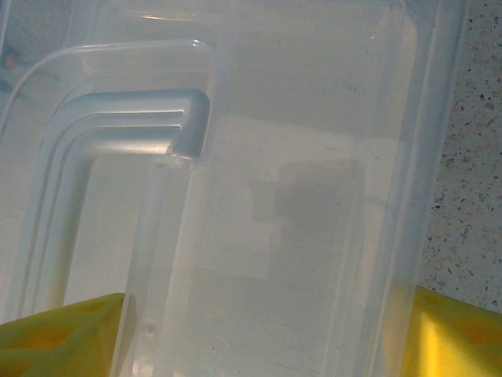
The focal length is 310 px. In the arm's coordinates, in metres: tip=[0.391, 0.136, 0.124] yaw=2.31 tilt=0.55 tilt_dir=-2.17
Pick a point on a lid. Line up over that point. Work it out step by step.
Lid: at (259, 196)
Going straight down, the gripper lands at: (279, 256)
Offset right in the picture: about -0.012 m
Offset up in the picture: about 0.040 m
Picture right, in the arm's axes = (cos(yaw), sin(yaw)) = (cos(2.31), sin(2.31)) = (-0.674, 0.739)
Picture up, in the arm's axes = (-sin(yaw), cos(yaw)) = (-0.739, -0.674)
Move = offset right * picture right + offset up * picture up = -0.012 * (-0.674, 0.739) + 0.040 * (-0.739, -0.674) = (-0.021, -0.036) m
New position = tip + move = (0.391, 0.136) + (-0.021, -0.036) = (0.370, 0.100) m
Distance to move = sqrt((-0.021)^2 + (-0.036)^2) = 0.042 m
Already lined up (within 0.02 m)? 0.042 >= 0.02, so no
